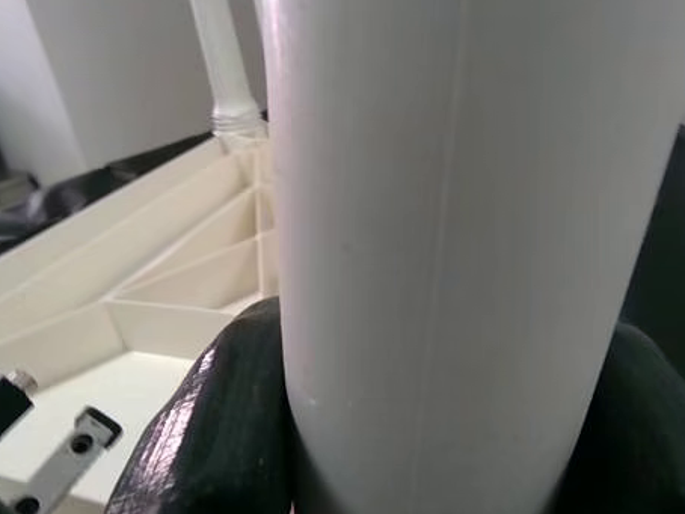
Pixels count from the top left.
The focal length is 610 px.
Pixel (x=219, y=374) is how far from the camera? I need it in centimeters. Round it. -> 6 centimeters
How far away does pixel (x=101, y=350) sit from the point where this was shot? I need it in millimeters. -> 422 millimeters
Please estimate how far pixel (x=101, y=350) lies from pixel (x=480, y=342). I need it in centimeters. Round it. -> 41 centimeters
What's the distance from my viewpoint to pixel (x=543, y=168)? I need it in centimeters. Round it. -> 5 centimeters
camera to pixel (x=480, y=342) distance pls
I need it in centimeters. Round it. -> 5 centimeters
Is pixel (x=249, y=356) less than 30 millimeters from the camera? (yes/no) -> no
